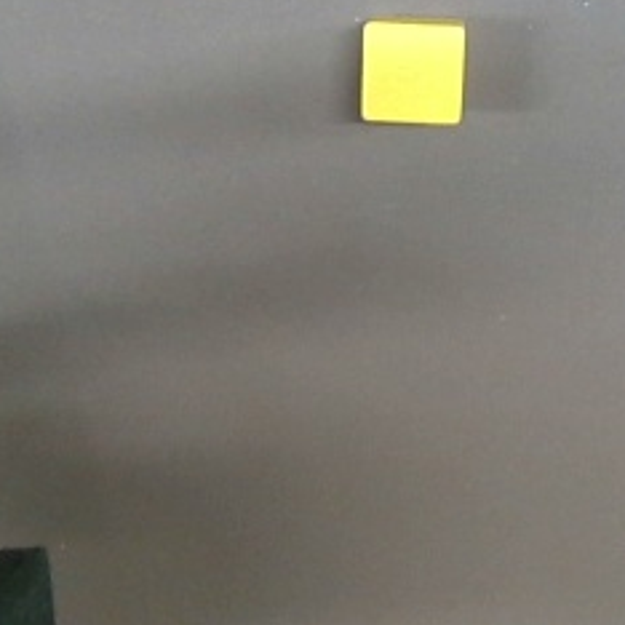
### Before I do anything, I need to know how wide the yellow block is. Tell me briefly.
For the yellow block, the width is 50mm.

